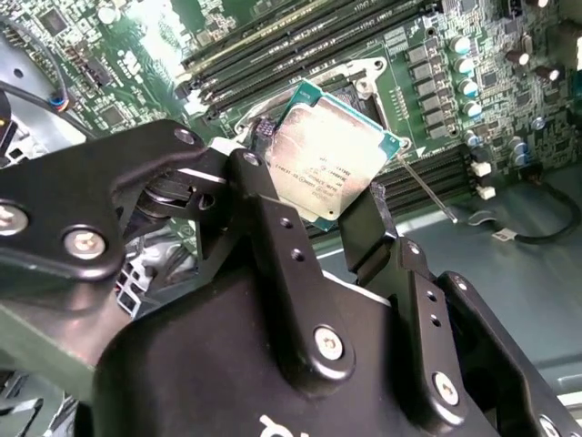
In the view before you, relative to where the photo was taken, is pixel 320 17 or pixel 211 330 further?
pixel 320 17

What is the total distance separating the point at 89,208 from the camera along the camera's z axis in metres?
0.067

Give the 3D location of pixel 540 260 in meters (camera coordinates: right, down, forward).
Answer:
(0.147, 0.026, 0.208)

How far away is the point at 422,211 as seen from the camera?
0.273 meters

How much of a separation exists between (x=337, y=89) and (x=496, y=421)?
0.608 ft

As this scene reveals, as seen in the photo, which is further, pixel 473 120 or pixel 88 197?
pixel 473 120

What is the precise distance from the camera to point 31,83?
0.241m

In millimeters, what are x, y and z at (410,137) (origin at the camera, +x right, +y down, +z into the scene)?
(81, -53, 239)

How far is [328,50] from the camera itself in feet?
0.686

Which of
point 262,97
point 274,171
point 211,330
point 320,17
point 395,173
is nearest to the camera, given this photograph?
point 211,330

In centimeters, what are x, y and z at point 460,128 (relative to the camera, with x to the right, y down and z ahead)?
(11.2, -5.8, 23.5)

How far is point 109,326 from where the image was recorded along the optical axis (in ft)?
0.206

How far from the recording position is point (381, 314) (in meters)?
0.092

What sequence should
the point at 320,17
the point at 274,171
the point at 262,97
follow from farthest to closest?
the point at 262,97 > the point at 320,17 > the point at 274,171

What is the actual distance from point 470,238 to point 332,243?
0.101 meters

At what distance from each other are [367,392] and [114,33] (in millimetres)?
231

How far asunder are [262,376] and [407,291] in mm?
52

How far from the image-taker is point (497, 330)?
0.346 ft

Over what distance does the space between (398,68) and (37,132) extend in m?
0.257

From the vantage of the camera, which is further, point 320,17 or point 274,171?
point 320,17

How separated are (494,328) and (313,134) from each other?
8.8 centimetres

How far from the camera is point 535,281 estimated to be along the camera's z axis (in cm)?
20.1

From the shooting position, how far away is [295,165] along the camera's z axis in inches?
5.67
